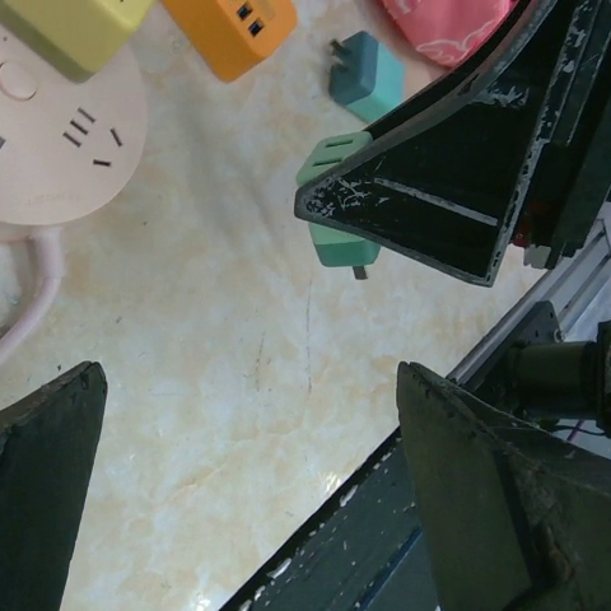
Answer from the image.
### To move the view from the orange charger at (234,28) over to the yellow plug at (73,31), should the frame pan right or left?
left

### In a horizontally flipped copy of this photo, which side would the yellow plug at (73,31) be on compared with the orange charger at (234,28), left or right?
right

